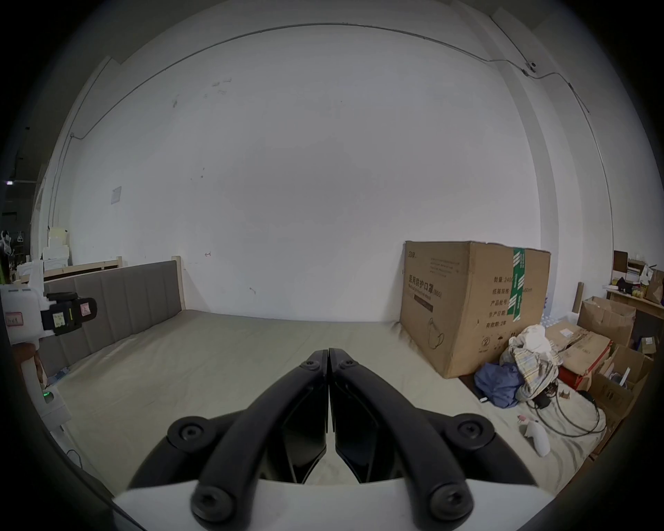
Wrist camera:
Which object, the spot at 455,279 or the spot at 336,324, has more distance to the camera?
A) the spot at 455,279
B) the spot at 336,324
B)
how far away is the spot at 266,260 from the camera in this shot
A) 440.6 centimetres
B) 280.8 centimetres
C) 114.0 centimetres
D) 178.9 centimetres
C)
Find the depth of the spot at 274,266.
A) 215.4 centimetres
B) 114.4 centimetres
B)
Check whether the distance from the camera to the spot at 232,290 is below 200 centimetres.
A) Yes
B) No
A)
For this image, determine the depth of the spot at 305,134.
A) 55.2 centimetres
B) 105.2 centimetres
B)
